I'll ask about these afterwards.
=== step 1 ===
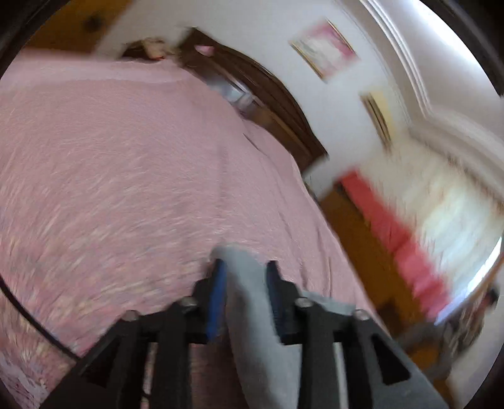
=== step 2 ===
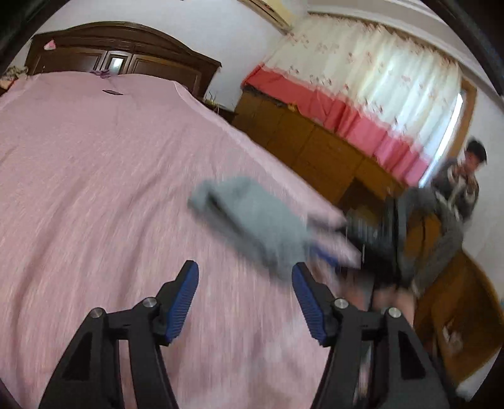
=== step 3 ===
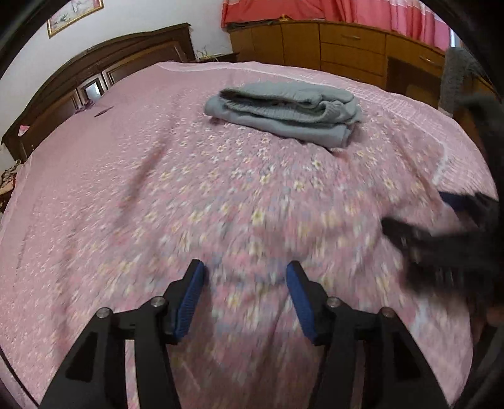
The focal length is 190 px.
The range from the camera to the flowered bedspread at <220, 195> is 0.22 meters.
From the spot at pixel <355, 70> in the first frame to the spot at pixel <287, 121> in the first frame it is 1.22 meters.
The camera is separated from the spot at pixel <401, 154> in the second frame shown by 1.33 meters.
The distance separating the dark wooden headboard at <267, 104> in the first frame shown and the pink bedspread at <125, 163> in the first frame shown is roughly 1.93 meters.
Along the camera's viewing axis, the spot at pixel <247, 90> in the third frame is 0.28 meters out.
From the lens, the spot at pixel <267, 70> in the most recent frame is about 0.60 meters away.
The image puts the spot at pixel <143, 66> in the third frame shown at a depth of 1.32 meters.
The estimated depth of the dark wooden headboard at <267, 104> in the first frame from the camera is 1.80 meters.
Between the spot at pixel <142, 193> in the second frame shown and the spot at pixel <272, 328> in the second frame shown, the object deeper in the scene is the spot at pixel <142, 193> in the second frame shown.
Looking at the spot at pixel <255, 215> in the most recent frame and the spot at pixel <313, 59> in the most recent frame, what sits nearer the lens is the spot at pixel <255, 215> in the most recent frame.
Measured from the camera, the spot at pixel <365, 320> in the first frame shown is 0.06 meters away.
